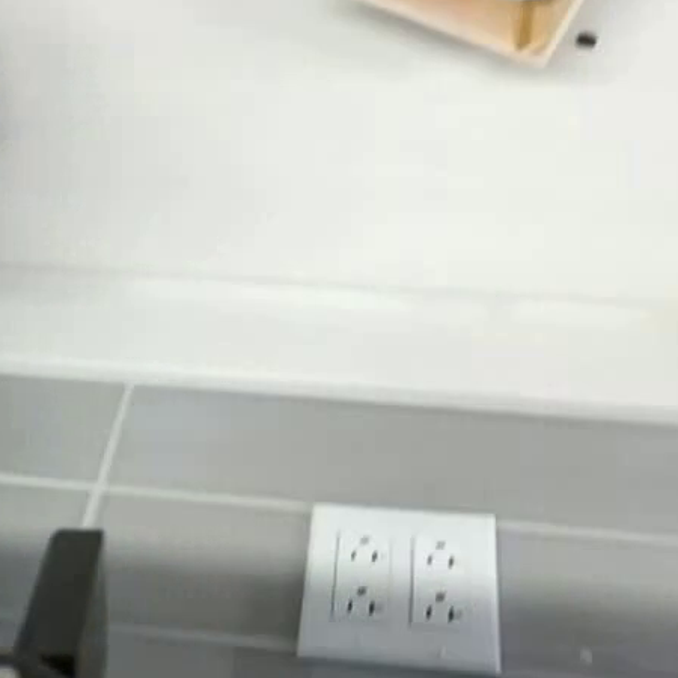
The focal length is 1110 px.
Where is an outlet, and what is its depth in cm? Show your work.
Position in the image: (397, 585)
Opposite edges: (303, 582), (500, 596)
Size in the image = sqrt((500 - 303)**2 + (596 - 582)**2) = 197 px
Physical size ~ 13.0 cm
Distance = focal length * physical size / size in the image = 1110 * 13.0 / 197 = 73.2 cm
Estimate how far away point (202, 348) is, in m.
0.867
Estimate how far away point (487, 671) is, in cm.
69.8
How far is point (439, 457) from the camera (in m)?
0.806
